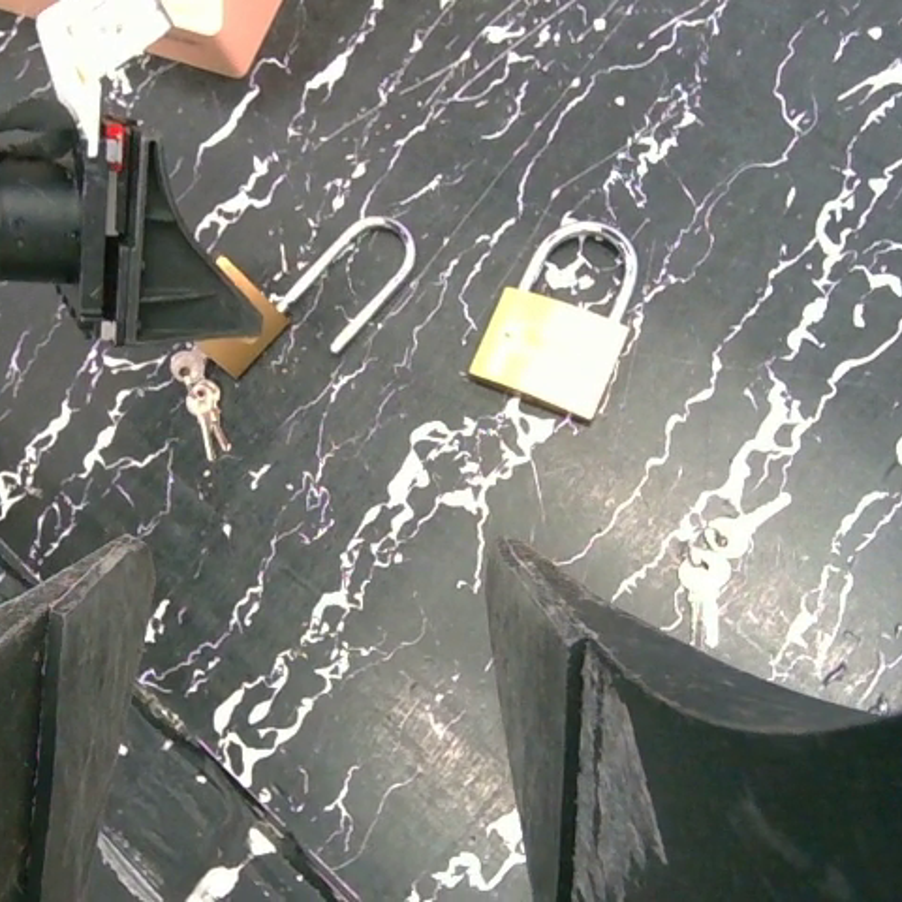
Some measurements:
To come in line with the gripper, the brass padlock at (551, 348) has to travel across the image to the left.
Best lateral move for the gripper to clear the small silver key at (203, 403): right.
